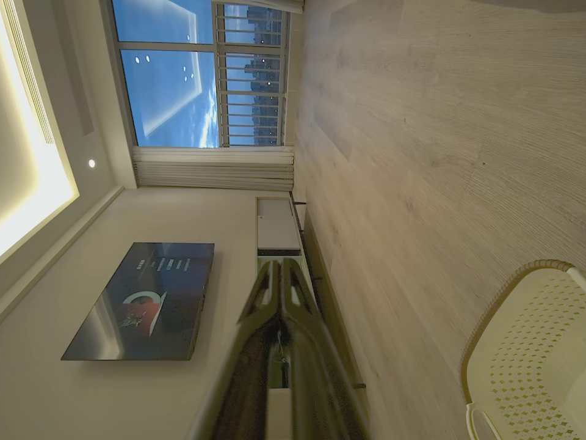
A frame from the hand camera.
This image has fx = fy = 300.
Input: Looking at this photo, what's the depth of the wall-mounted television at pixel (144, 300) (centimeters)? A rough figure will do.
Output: 211cm
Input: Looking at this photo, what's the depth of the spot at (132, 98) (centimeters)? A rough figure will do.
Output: 404cm
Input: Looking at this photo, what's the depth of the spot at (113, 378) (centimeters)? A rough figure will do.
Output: 169cm
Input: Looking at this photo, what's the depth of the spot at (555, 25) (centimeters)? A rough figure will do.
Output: 51cm
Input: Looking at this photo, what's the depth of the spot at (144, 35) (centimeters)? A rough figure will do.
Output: 376cm
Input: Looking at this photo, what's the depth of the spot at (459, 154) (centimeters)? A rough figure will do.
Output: 78cm
